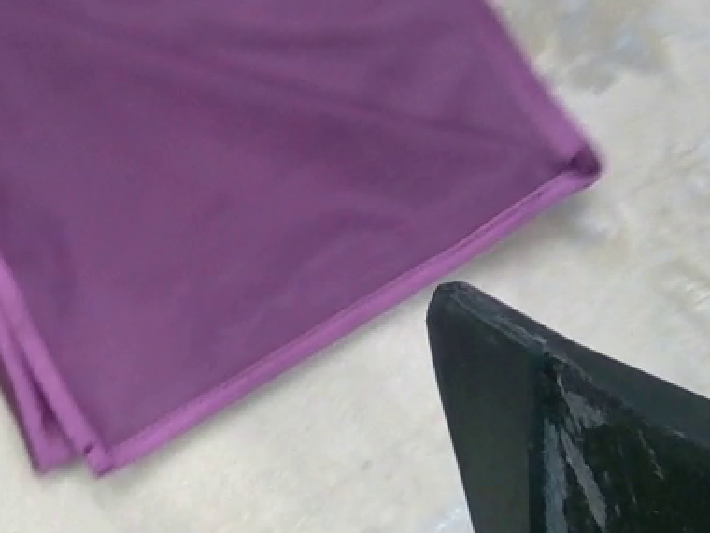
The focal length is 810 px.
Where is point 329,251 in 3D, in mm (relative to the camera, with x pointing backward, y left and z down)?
(-313, 11, -6)

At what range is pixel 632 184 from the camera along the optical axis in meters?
0.35

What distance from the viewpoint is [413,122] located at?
13.07 inches

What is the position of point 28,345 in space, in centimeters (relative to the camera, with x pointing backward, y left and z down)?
(-27.7, 11.6, 2.9)

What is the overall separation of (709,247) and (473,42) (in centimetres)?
12.4

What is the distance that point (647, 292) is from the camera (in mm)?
344

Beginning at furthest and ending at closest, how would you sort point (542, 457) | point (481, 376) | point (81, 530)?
1. point (81, 530)
2. point (481, 376)
3. point (542, 457)

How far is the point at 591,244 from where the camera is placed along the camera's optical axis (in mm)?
343

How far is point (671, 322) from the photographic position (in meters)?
0.34

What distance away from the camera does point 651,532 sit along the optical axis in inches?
3.41

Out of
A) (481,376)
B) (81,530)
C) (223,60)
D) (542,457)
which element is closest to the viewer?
(542,457)

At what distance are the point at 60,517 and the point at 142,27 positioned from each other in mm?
190

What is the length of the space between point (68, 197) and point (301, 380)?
0.365ft

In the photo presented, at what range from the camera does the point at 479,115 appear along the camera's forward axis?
1.117 ft

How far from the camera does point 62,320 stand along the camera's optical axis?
284 millimetres

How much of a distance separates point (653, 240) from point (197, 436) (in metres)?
0.20

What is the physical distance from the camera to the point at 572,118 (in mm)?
351

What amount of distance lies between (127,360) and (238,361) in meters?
0.04

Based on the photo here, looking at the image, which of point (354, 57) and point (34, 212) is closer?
point (34, 212)

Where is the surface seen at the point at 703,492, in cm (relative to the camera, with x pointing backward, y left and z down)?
(-7.8, -3.0, 1.9)

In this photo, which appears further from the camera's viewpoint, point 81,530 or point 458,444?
point 81,530

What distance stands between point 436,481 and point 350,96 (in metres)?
0.15
